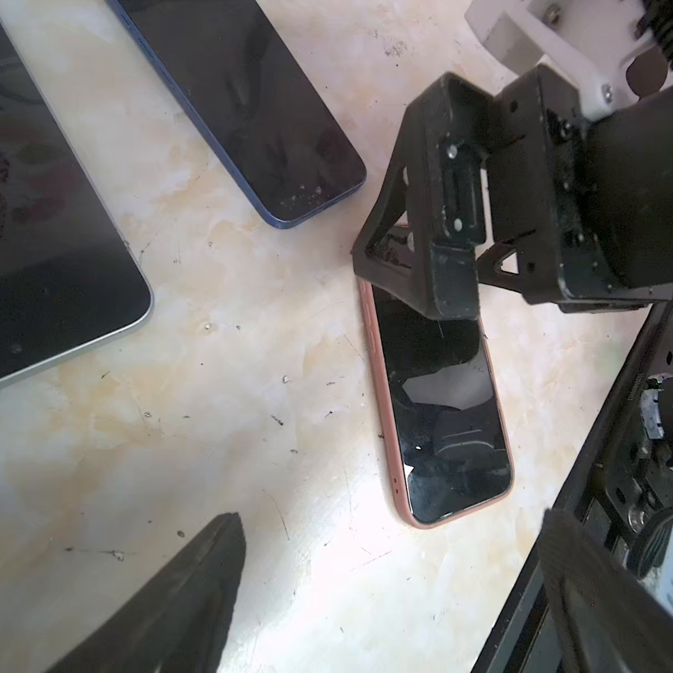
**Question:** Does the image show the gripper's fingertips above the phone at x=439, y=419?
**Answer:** no

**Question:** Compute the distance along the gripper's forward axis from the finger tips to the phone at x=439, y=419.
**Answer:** around 9.4 centimeters

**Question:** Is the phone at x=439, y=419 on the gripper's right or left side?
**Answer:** right

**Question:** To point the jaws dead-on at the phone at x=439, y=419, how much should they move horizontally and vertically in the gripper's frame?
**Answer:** right 2.7 centimeters, down 4.5 centimeters

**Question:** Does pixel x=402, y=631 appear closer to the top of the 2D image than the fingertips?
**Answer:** no

